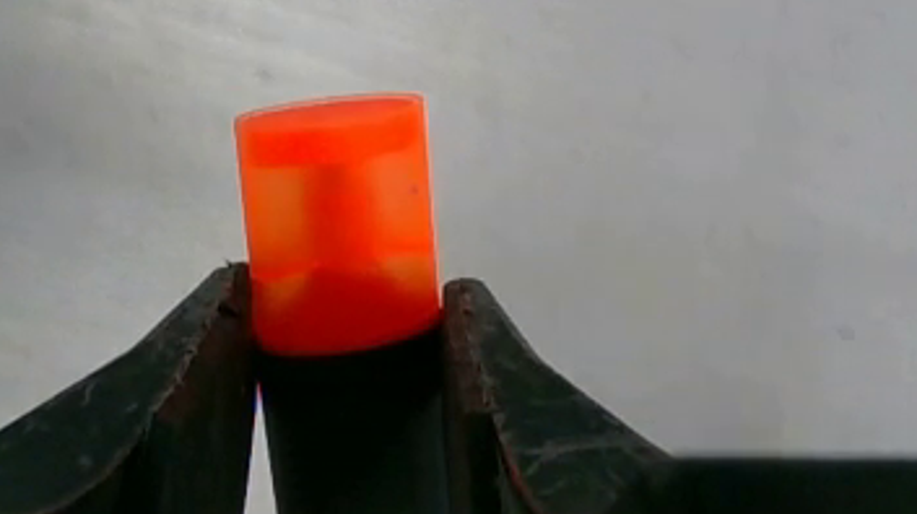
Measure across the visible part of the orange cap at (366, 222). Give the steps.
Real size ≈ 2.5 cm
Edges: (247, 234), (431, 217)
Size in the image = sqrt((431 - 247)^2 + (234 - 217)^2) = 185 px
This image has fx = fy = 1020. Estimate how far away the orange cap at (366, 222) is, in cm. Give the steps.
Distance from the camera = focal length * real size / size in the image = 1020 * 2.5 / 185 = 13.8 cm
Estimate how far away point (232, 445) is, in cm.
8.5
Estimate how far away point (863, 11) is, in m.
0.374
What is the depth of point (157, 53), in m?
0.286
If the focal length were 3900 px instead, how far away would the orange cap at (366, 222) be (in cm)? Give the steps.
Distance from the camera = focal length * real size / size in the image = 3900 * 2.5 / 185 = 52.7 cm
